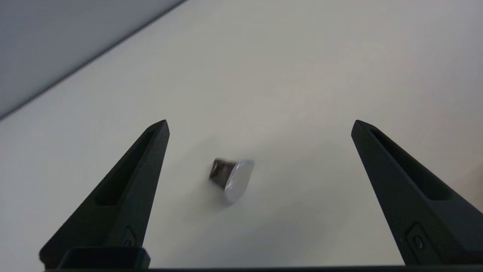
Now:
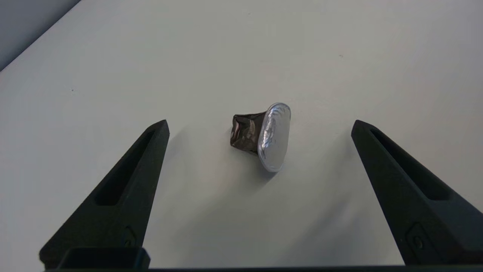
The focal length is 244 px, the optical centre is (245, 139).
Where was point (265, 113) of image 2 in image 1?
[235, 165]
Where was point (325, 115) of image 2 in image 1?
[279, 166]
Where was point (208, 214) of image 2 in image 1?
[186, 220]
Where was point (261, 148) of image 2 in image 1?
[227, 187]
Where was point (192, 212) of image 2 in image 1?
[176, 216]
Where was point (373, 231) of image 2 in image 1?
[293, 250]
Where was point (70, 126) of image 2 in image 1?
[97, 139]
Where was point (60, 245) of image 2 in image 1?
on the gripper
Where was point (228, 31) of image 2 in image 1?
[223, 91]
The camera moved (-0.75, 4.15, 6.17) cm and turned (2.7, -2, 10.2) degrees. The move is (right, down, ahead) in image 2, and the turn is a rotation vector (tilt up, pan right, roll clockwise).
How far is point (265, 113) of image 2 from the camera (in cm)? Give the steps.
In image 1: (235, 165)
Lens distortion: small
Corrected for the turn = (235, 165) rotated by (-2.7, 2, -10.2) degrees = (249, 177)
Parallax in y = 177 - 113 = 64 px
Pixels from centre = 177 - 139 = 38 px
Depth = (focal length · move down - pixels from centre · move ahead) / parallax = (244 · 4.15 - 38 · 6.17) / 64 = (1012.6 - 234.46) / 64 = 778.14 / 64 = 12.2 cm
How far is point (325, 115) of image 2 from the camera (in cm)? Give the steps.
In image 1: (279, 166)
Lens distortion: small
Corrected for the turn = (279, 166) rotated by (-2.7, 2, -10.2) degrees = (293, 171)
Parallax in y = 171 - 115 = 56 px
Pixels from centre = 171 - 139 = 32 px
Depth = (focal length · move down - pixels from centre · move ahead) / parallax = (244 · 4.15 - 32 · 6.17) / 56 = (1012.6 - 197.44) / 56 = 815.16 / 56 = 14.6 cm
